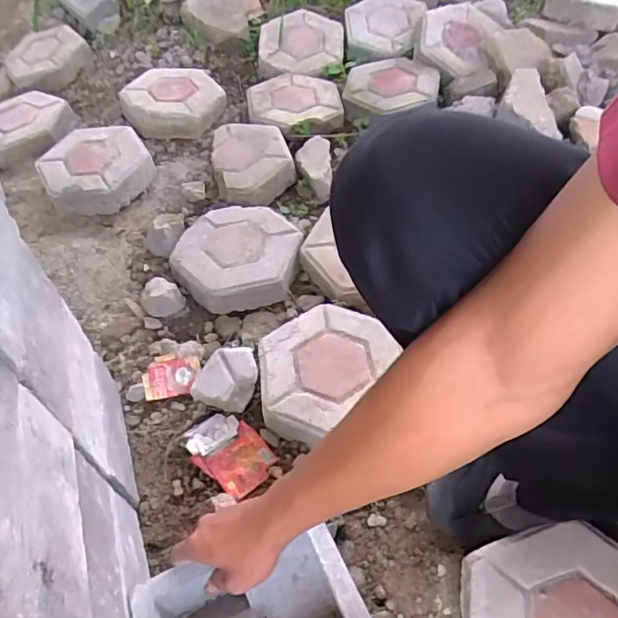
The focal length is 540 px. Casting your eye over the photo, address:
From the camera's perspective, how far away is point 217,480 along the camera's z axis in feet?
2.237

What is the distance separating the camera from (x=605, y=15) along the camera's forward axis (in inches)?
49.18

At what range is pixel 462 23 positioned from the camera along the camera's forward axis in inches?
49.85

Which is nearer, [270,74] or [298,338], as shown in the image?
[298,338]

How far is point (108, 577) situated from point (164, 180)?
73.9 cm

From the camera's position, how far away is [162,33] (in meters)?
1.299

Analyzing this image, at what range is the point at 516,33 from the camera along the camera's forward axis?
1.201 meters

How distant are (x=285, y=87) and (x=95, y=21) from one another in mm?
531

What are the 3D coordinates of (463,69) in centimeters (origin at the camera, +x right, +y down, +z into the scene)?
(34.3, -53.1, 118.6)

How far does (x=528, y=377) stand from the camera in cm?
29.0

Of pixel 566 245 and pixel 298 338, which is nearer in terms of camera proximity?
pixel 566 245

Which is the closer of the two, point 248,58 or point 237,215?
point 237,215

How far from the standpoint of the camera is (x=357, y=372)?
0.713 meters

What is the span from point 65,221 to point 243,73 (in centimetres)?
55.2

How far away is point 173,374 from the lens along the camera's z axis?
30.30 inches

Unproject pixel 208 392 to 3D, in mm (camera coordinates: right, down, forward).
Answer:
(-133, 110, 708)

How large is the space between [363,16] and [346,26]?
67 mm

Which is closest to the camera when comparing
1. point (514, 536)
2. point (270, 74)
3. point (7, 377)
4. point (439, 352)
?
point (439, 352)

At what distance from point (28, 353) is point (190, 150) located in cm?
70.7

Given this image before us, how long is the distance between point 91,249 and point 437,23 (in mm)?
941

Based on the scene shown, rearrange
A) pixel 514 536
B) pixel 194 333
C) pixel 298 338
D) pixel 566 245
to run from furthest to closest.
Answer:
1. pixel 194 333
2. pixel 298 338
3. pixel 514 536
4. pixel 566 245

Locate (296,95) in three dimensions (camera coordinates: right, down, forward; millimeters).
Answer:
(-27, -461, 1156)

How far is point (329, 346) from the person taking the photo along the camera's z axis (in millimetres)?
744
